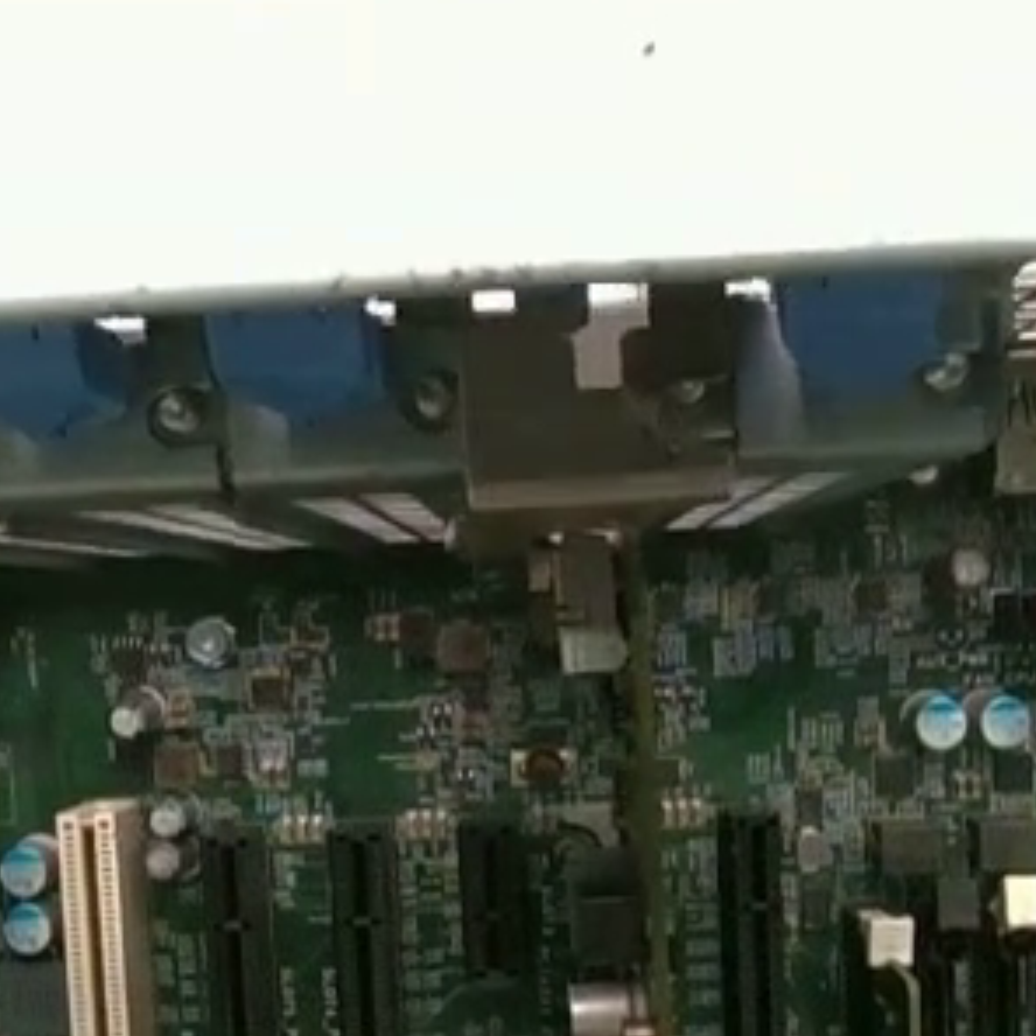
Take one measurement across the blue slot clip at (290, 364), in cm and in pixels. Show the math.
Physical size ≈ 1.2 cm
Edge pixels: (214, 372), (378, 357)
Size in pixels = √((378 − 214)² + (372 − 357)²) = 165 px
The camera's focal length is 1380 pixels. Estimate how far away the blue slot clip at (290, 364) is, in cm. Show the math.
Depth = focal length × physical size ÷ size in pixels = 1380 × 1.2 ÷ 165 = 10.0 cm
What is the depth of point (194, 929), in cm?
22.3
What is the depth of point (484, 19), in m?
0.07
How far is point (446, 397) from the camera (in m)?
0.11
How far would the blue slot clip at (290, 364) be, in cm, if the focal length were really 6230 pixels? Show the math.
Depth = focal length × physical size ÷ size in pixels = 6230 × 1.2 ÷ 165 = 45.3 cm
